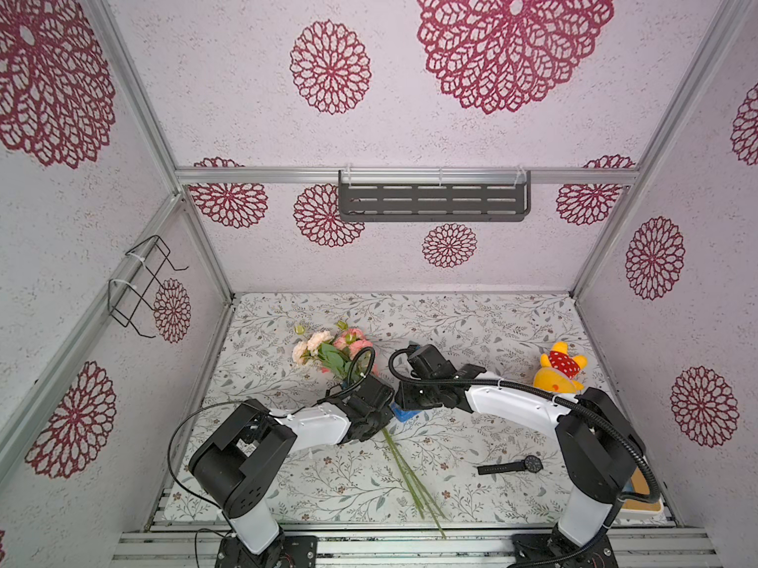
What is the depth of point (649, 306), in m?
0.96
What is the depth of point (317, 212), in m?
1.05
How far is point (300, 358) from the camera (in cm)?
101.9
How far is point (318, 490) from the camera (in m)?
0.84
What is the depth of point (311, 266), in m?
1.20
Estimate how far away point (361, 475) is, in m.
0.86
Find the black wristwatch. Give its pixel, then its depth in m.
(533, 463), 0.873 m
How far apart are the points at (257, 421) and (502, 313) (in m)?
0.89
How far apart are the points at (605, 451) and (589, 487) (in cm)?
6.2
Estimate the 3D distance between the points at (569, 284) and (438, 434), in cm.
72.4
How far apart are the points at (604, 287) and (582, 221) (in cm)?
22.6
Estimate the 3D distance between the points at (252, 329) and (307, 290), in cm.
23.3
